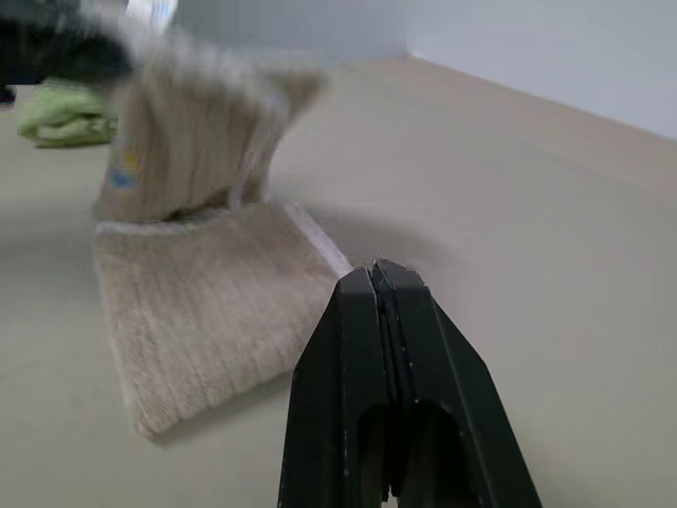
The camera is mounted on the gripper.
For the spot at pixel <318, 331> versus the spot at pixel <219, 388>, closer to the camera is the spot at pixel <318, 331>.
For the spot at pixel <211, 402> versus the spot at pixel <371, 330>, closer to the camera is the spot at pixel <371, 330>.
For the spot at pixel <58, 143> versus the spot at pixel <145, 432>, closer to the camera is the spot at pixel <145, 432>.
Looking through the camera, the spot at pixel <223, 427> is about seven inches away.
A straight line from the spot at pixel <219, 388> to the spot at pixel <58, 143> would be fourteen inches long.
